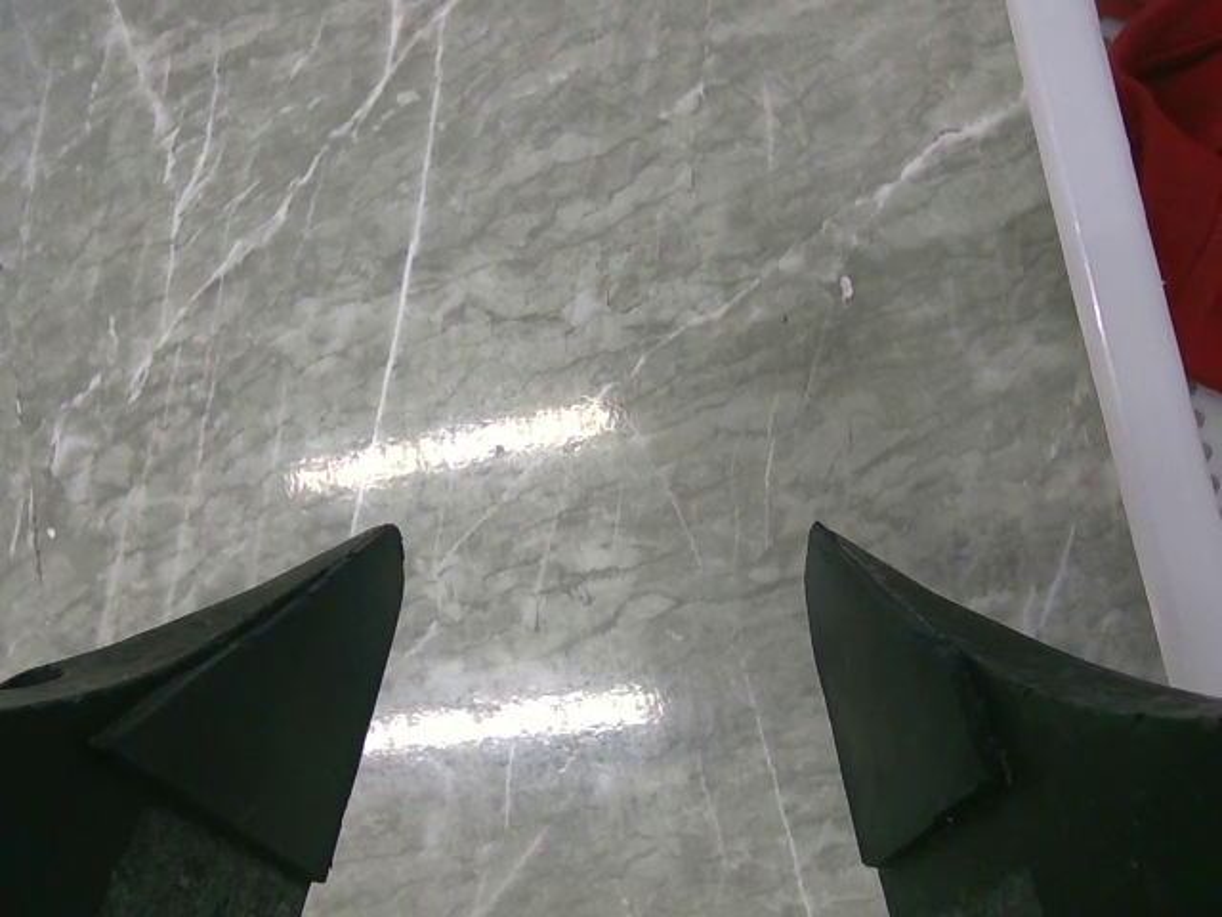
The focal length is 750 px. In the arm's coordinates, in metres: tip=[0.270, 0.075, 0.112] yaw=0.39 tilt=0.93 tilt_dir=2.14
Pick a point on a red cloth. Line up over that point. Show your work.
Red cloth: at (1169, 46)
Spot straight below the gripper: (689, 521)
Error right in the picture ~ 0.132 m
Error up in the picture ~ 0.126 m
Picture right, in the arm's axes = (cos(yaw), sin(yaw)) = (cos(0.39), sin(0.39)) = (0.925, 0.380)
Picture up, in the arm's axes = (-sin(yaw), cos(yaw)) = (-0.380, 0.925)
Move = error right * picture right + error up * picture up = 0.132 * (0.925, 0.380) + 0.126 * (-0.380, 0.925) = (0.074, 0.167) m
Goal = tip + move = (0.270, 0.075) + (0.074, 0.167) = (0.344, 0.242) m
Distance to move = sqrt(0.074**2 + 0.167**2) = 0.183 m
Lined up to begin with (within 0.02 m)? 0.183 >= 0.02, so no
